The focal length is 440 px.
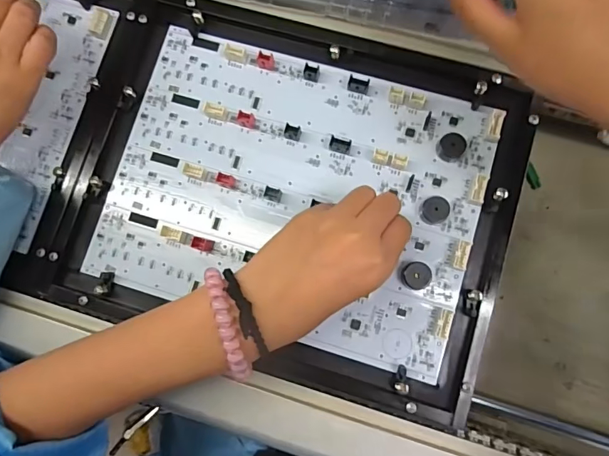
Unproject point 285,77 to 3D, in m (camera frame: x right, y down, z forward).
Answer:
(-0.016, -0.127, 0.371)

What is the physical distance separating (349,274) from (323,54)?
20.6 cm

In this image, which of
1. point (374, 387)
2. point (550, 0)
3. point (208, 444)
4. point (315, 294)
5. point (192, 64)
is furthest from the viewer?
point (208, 444)

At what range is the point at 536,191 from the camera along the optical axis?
1.459ft

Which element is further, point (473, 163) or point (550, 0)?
point (473, 163)

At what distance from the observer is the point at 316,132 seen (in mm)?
363

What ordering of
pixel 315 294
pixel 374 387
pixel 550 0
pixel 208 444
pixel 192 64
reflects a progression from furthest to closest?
pixel 208 444
pixel 192 64
pixel 374 387
pixel 315 294
pixel 550 0

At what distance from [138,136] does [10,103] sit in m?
0.091

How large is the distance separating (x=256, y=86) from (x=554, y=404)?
402mm

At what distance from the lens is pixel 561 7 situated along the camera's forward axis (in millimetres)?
204

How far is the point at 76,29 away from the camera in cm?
39.0

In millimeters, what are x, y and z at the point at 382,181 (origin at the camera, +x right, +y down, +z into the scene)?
(63, -38, 356)

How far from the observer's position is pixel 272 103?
36.9 cm

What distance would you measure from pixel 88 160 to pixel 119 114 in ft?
0.151

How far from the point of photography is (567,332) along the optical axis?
43.3 centimetres

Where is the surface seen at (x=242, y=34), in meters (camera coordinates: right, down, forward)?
(-0.053, -0.167, 0.378)

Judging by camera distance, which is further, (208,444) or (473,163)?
(208,444)

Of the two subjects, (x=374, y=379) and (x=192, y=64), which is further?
(x=192, y=64)

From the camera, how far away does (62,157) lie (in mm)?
375

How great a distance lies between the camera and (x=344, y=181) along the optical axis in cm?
35.8

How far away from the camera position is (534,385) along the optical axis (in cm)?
42.4

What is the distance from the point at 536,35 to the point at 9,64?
1.066 ft

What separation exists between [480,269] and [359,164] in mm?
125
